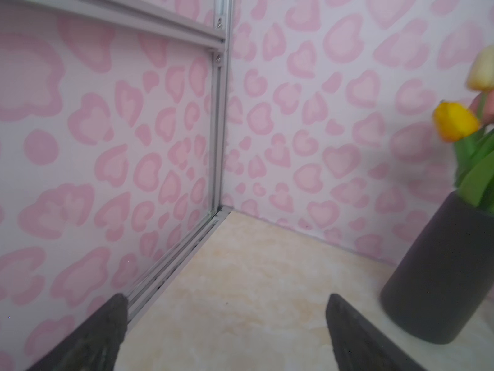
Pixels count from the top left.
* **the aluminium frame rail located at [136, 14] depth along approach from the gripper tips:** 0.267 metres
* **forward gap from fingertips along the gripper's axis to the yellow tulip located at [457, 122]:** 0.176 metres
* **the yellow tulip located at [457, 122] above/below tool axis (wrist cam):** up 0.043 metres
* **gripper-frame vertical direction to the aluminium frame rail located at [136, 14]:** up
